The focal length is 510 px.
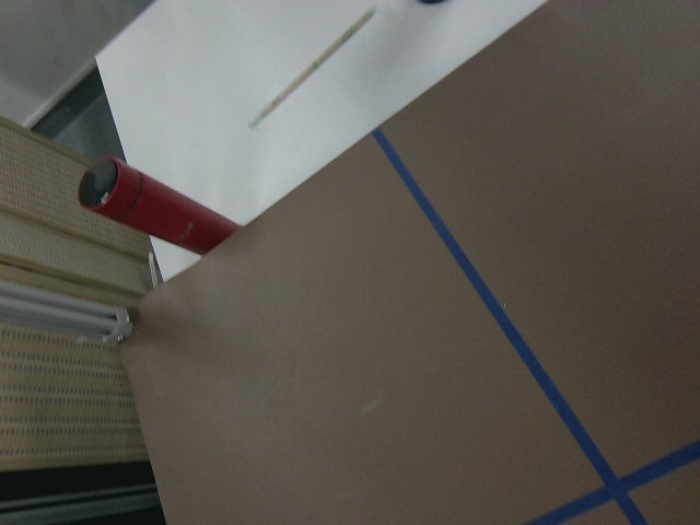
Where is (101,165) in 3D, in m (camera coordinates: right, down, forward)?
(-0.257, -0.102, 0.524)

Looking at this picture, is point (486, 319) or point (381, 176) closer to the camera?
point (486, 319)

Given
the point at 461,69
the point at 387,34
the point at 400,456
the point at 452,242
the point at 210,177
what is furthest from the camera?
the point at 210,177

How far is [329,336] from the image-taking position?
49.4 centimetres

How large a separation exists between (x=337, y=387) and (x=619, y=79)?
0.372m

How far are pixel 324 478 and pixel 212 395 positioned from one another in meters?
0.154

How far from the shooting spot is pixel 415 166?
1.655 ft

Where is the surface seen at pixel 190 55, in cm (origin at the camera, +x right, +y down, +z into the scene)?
(-27.2, -35.8, 86.8)

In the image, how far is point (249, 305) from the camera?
1.790 ft

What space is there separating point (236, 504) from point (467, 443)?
234mm

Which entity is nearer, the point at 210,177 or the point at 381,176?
the point at 381,176

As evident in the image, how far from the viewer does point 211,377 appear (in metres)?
0.541

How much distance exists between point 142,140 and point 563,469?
2.581 ft

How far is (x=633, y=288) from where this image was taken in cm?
39.1

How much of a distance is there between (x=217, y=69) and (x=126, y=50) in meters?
0.259

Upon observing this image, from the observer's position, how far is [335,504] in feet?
1.464

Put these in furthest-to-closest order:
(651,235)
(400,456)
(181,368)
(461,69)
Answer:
1. (181,368)
2. (461,69)
3. (400,456)
4. (651,235)

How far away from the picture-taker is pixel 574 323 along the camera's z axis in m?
0.402

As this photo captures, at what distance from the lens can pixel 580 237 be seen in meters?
0.419

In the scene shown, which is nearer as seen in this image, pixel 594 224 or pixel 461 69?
pixel 594 224

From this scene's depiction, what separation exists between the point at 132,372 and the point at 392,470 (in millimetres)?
333

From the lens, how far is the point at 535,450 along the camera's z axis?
1.279ft

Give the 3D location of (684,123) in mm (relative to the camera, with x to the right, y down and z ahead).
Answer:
(270, -114, 408)
